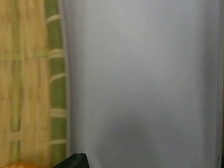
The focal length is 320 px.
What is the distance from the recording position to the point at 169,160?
0.493 ft

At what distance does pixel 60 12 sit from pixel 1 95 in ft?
0.18

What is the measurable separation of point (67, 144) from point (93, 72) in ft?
0.13

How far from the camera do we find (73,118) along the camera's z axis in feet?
0.56

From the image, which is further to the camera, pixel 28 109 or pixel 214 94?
pixel 28 109

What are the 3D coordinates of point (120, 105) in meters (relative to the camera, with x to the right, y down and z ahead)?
(0.005, 0.011, 0.163)

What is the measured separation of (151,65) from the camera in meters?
0.16

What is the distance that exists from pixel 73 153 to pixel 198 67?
0.08 metres

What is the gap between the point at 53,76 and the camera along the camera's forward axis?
0.545ft

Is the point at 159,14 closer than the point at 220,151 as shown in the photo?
No

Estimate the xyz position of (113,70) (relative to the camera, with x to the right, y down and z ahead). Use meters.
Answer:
(0.001, -0.006, 0.168)

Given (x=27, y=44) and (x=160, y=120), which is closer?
(x=160, y=120)

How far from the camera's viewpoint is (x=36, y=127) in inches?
6.58

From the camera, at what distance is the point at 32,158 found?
0.539 feet

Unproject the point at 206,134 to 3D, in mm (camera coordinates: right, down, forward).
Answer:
(45, 24, 147)

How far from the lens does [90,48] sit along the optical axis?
17.4 cm

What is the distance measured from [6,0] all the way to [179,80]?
0.338 feet

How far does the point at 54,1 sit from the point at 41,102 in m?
0.05

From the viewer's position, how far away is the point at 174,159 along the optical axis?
14.9cm

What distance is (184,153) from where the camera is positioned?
149 millimetres

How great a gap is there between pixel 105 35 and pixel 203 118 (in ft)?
0.22
